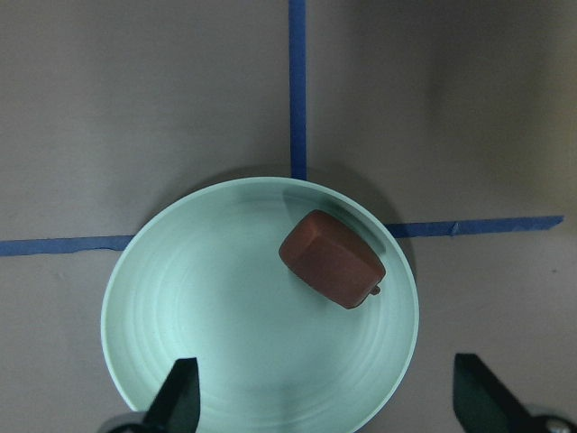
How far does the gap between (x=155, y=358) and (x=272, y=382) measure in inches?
3.24

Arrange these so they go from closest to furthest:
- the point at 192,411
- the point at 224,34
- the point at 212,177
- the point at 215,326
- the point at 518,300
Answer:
the point at 192,411, the point at 224,34, the point at 212,177, the point at 215,326, the point at 518,300

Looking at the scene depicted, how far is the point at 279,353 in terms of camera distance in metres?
0.291

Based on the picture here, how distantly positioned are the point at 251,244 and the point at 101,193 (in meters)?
0.097

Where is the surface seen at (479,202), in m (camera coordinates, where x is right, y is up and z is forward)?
(0.127, 0.011, 0.281)

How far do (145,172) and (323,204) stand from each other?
11.1cm

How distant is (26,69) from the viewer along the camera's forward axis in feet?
0.774

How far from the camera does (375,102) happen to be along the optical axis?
25.8 cm

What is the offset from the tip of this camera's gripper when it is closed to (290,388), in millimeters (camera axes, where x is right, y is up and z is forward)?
(-13, -64, 138)

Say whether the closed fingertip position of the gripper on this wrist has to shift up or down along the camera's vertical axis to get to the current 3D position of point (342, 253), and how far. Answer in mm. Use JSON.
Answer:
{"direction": "up", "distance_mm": 38}

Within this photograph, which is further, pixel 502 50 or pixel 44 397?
pixel 44 397

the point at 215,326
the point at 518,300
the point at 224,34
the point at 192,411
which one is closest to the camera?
the point at 192,411

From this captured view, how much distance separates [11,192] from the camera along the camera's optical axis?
9.94 inches

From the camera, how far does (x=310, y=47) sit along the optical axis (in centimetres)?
24.7

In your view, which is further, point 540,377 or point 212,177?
point 540,377

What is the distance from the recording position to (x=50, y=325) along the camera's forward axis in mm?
276

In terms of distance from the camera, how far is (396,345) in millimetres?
279

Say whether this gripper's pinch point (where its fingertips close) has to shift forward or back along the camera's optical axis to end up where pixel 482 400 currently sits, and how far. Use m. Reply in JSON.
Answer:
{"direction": "back", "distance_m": 0.037}

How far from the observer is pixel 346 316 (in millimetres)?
288

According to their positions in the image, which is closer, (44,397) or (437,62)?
(437,62)

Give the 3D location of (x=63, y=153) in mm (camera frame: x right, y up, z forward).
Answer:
(-136, 38, 250)

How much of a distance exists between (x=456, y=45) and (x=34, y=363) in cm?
34.2

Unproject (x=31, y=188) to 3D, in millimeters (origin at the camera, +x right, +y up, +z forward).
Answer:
(-157, 18, 253)

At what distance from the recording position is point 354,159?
26.6 centimetres

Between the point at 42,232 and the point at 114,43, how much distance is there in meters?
0.123

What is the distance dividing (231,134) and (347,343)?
0.162 metres

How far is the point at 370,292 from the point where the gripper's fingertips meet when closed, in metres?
0.100
